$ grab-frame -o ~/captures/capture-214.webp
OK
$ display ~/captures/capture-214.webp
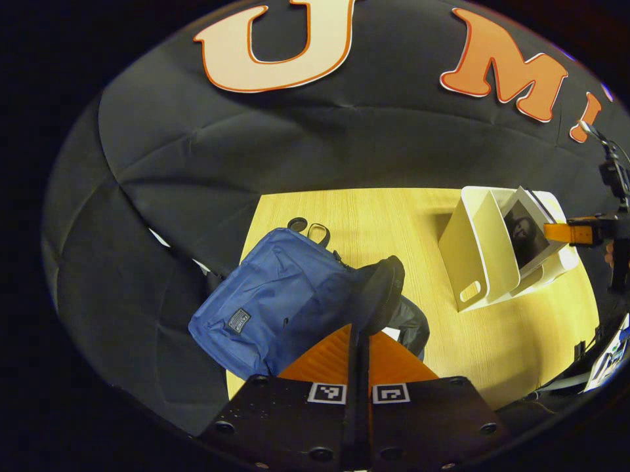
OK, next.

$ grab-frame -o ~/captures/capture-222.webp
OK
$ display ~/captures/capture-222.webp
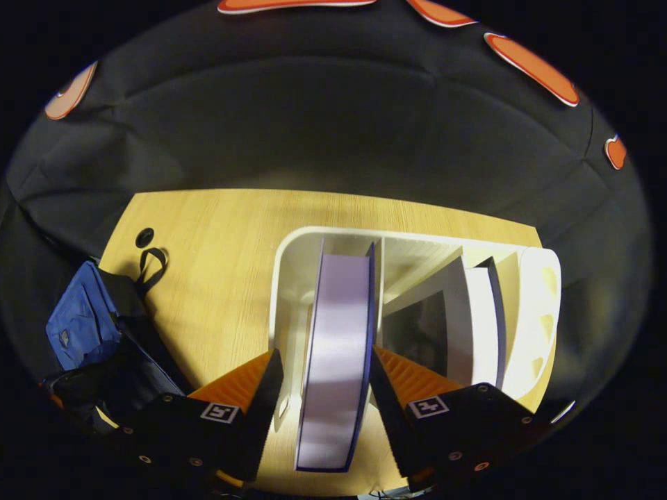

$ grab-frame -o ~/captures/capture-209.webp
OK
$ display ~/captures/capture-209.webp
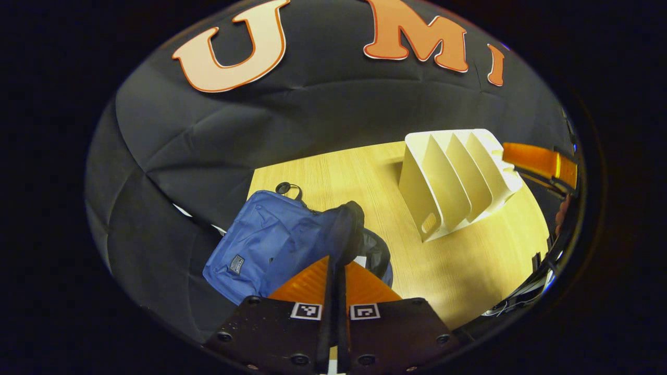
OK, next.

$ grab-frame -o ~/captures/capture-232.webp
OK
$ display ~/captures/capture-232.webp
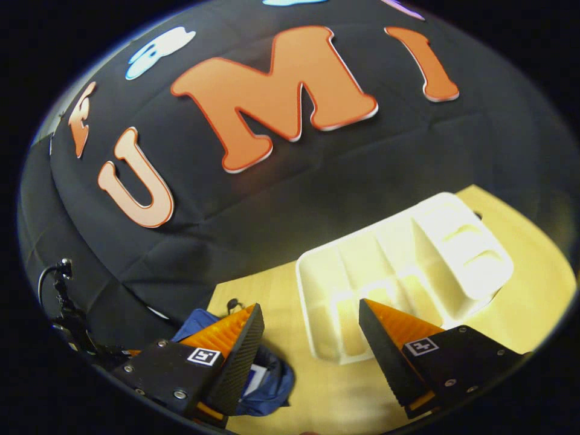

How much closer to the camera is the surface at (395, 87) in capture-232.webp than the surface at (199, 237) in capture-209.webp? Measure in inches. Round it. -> 10 inches.
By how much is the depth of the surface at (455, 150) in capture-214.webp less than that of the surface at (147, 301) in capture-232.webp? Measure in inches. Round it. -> 9 inches.
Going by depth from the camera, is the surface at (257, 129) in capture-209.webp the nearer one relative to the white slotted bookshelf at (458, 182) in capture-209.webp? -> No.
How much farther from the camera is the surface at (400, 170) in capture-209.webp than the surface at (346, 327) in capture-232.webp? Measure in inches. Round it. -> 7 inches.
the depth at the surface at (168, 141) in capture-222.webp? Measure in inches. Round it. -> Approx. 9 inches.
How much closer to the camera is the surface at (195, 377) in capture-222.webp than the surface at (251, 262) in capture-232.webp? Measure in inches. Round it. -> 15 inches.
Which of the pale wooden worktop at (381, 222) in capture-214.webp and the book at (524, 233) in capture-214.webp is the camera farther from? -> The pale wooden worktop.
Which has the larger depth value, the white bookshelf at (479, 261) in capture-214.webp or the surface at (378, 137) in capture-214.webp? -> The surface at (378, 137) in capture-214.webp.
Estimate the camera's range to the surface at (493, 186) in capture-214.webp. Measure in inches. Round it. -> Approx. 21 inches.
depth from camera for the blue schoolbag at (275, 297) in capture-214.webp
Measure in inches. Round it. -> Approx. 14 inches.
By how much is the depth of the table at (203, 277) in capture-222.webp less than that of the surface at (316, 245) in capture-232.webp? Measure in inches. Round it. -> 10 inches.
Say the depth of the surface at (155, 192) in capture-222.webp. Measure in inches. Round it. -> Approx. 17 inches.
